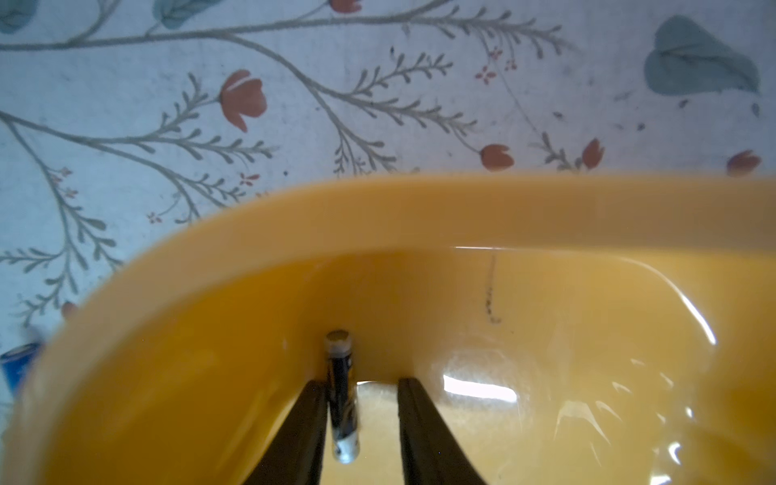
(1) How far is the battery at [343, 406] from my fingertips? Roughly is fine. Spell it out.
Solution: one centimetre
